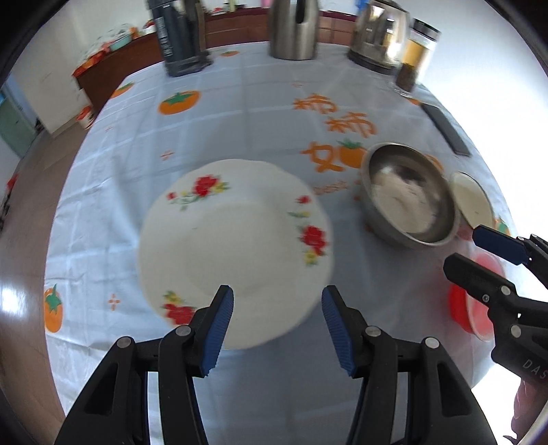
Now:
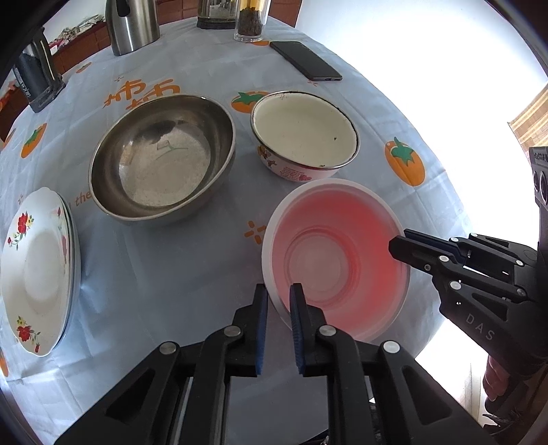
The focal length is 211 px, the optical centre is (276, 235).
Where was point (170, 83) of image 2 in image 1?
[364, 117]
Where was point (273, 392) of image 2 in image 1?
hidden
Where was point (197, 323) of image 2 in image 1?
[404, 324]
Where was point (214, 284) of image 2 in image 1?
[419, 297]
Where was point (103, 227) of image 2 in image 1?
[334, 230]
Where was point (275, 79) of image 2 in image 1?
[436, 147]
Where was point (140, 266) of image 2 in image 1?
[371, 274]
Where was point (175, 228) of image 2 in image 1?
[399, 251]
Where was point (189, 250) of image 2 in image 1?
[407, 270]
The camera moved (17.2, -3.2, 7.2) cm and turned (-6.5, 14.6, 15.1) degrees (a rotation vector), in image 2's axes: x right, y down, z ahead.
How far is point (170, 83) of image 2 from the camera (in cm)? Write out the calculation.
Match in image 1: (364, 117)
Lens distortion: too large to triangulate
Estimated depth ≈ 22.6 cm
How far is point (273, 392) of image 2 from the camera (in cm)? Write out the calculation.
Match in image 1: hidden, so can't triangulate
Estimated depth ≈ 14.7 cm
